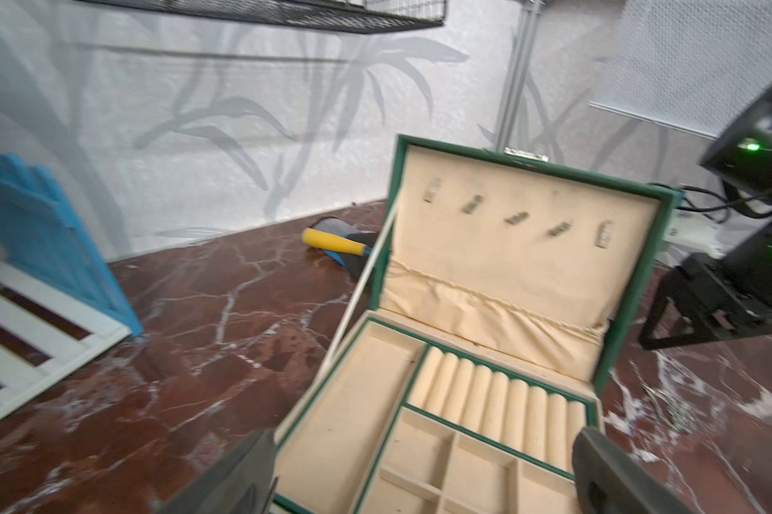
How far left/right must the TCP travel to sit in line with the lid @ (519, 257)? Tell me briefly.
=> From here, 3.6 inches to the right.
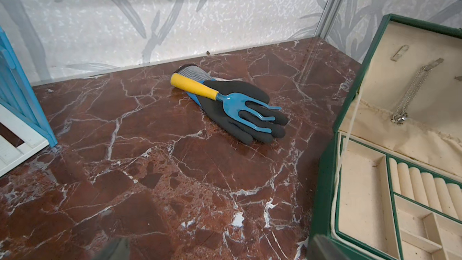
How far left/right must the TCP travel to sit in line with the box @ (416, 209)? Tell me briefly.
=> From here, 9.7 inches to the right.
